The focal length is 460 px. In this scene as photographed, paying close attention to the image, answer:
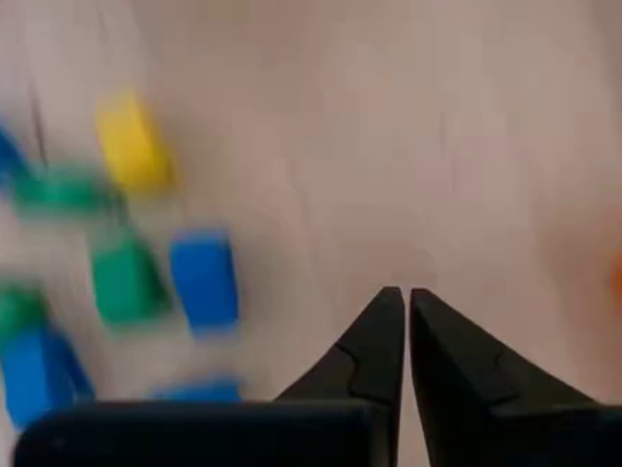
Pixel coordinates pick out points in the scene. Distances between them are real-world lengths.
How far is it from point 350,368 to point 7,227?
0.20 m

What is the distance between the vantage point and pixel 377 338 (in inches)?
3.01

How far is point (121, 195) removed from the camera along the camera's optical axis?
0.20 meters

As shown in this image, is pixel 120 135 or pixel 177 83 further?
pixel 177 83

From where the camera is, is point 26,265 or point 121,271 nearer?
point 121,271

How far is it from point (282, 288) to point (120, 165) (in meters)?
0.08

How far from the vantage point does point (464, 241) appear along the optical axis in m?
0.18

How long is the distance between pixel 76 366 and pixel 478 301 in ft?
0.55

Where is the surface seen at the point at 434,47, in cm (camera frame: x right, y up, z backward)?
(5.2, 7.8, -18.9)

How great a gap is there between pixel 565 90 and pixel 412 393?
0.14m

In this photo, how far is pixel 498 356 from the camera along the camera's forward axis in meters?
0.07

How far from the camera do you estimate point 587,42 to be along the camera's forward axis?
18.1cm

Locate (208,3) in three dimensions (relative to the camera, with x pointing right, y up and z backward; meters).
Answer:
(-0.043, 0.098, -0.201)

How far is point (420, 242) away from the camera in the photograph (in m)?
0.19

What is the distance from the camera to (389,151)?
0.624ft

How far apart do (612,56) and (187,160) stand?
18.5 centimetres

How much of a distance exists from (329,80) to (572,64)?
0.10m

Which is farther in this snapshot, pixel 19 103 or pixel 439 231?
pixel 19 103

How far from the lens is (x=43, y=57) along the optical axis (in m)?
0.21

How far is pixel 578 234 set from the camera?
0.589ft

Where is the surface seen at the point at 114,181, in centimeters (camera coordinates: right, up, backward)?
(-8.0, 2.2, -20.2)
